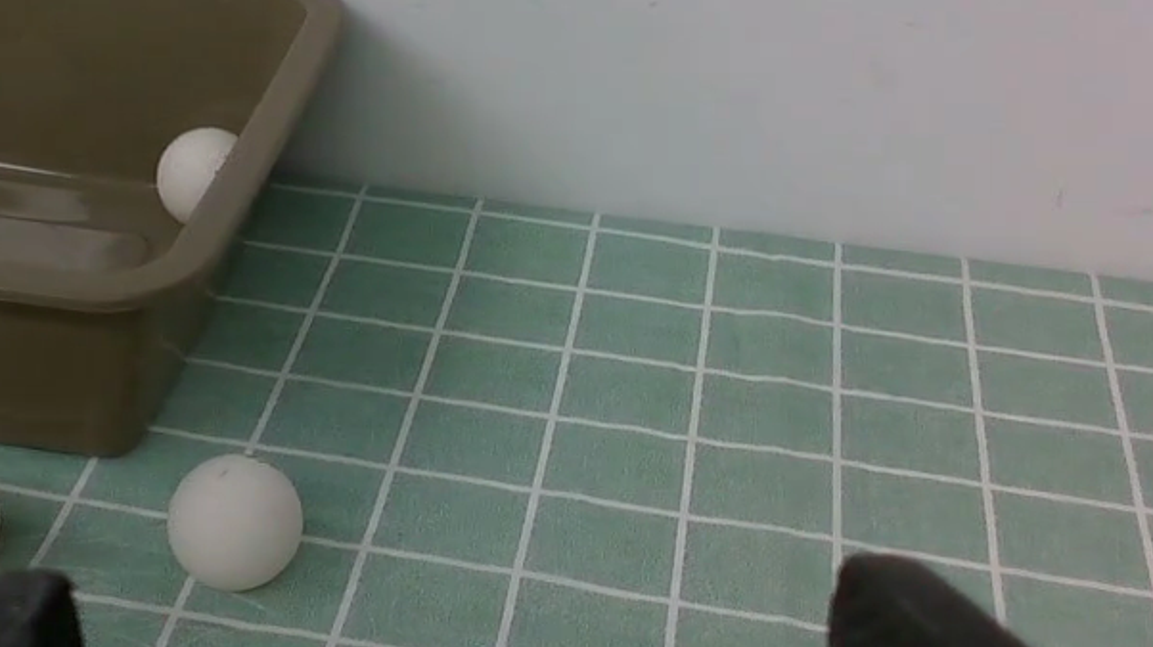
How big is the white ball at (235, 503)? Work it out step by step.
Actual span ≈ 3.9 cm
Endpoints: (235, 456), (235, 590)
Span in pixels = 590 - 456 = 134 px
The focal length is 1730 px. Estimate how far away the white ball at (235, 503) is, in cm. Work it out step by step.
Depth = focal length · actual span / span in pixels = 1730 · 3.9 / 134 = 50.4 cm
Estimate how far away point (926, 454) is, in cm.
58.7
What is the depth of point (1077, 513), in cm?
56.4
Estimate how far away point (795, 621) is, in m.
0.52
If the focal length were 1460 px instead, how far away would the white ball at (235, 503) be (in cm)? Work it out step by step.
Depth = focal length · actual span / span in pixels = 1460 · 3.9 / 134 = 42.5 cm
